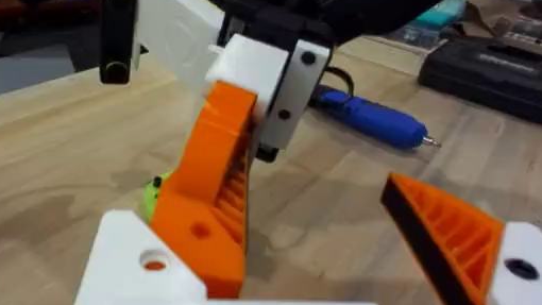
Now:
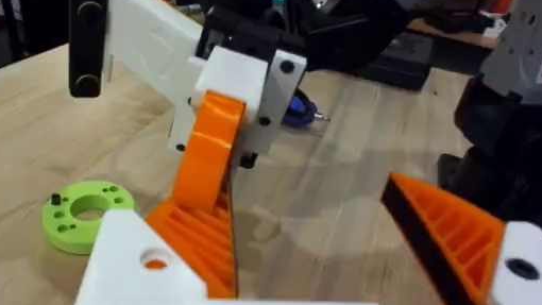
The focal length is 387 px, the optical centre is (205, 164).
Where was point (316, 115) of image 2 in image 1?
[425, 139]
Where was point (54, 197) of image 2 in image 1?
[157, 179]
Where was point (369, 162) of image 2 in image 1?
[481, 196]
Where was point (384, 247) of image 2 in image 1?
hidden
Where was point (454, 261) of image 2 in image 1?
on the gripper
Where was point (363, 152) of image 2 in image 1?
[475, 185]
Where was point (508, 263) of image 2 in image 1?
on the gripper
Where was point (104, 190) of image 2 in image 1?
hidden
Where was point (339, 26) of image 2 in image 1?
moved
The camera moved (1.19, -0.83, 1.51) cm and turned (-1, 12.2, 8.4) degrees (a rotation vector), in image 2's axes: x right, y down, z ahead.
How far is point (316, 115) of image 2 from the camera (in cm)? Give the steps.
Same point in image 1: (425, 139)
Lens distortion: small
With the camera's turn undone = (425, 139) rotated by (1, -12.2, -8.4) degrees = (321, 111)
Shift in x = 321 - 316 = 5 px, too small to triangulate
Estimated depth ≈ 58.1 cm
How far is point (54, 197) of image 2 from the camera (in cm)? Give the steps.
Same point in image 1: (157, 179)
Lens distortion: small
With the camera's turn undone = (157, 179) rotated by (1, -12.2, -8.4) degrees = (72, 186)
Shift in x = 72 - 54 = 18 px
Pixels from centre = 72 - 205 = -133 px
Depth = (focal length * move right - pixels from centre * move ahead) / shift = (387 * 1.19 - (-133) * 1.51) / 18 = (460.53 - (-200.83)) / 18 = 661.36 / 18 = 36.7 cm
